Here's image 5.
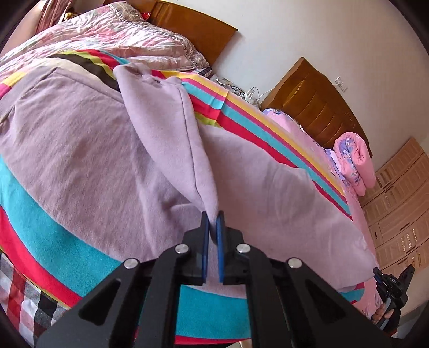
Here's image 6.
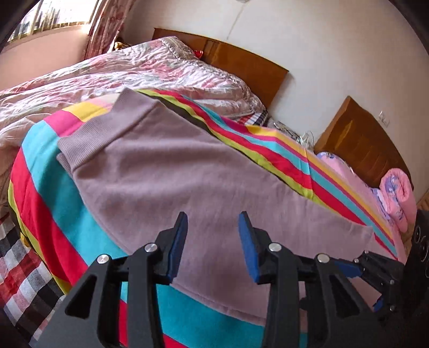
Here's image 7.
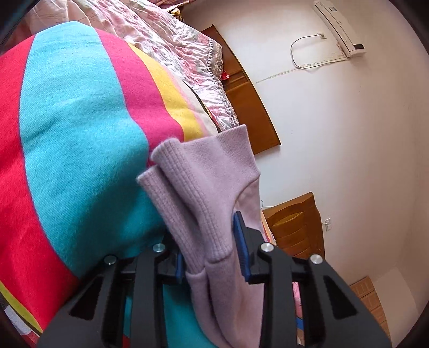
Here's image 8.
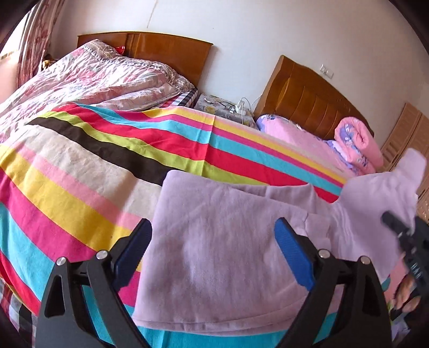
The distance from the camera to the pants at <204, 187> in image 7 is 0.084 meters.
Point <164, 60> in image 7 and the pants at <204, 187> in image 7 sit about 0.818 meters from each other.
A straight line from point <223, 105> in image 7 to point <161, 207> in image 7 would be 1.246 meters long.
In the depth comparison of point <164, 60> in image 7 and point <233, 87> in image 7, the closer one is point <164, 60> in image 7.
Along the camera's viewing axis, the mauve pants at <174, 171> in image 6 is 0.170 meters out.
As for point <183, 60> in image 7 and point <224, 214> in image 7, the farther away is point <183, 60> in image 7.
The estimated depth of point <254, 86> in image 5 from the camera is 1.410 meters.
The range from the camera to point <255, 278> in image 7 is 0.062 meters.
